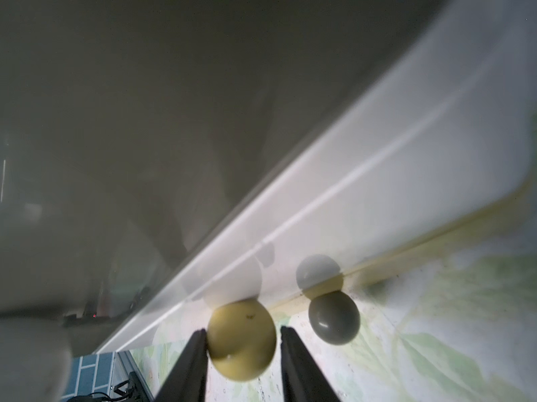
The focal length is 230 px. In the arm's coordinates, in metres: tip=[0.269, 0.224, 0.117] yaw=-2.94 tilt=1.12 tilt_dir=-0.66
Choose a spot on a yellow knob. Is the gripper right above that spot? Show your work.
Yellow knob: at (242, 339)
Spot straight below the gripper: (321, 323)
Gap right in the image ≈ 0.011 m (measured in the arm's xy plane; from this camera angle, the point appears left of the landing spot)
Gap up in the image ≈ 0.002 m
Image right, in the arm's axes = (cos(yaw), sin(yaw)) = (cos(-2.94), sin(-2.94)) = (-0.980, -0.200)
Image up, in the arm's axes = (-sin(yaw), cos(yaw)) = (0.200, -0.980)
Move = gap right × image right + gap up × image up = 0.011 × (-0.980, -0.200) + 0.002 × (0.200, -0.980) = (-0.010, -0.004) m
New position = tip + move = (0.269, 0.224) + (-0.010, -0.004) = (0.259, 0.220) m
Length of the move = √((-0.010)² + (-0.004)²) = 0.011 m
Lined up (within 0.02 m)? 0.011 < 0.02, so yes
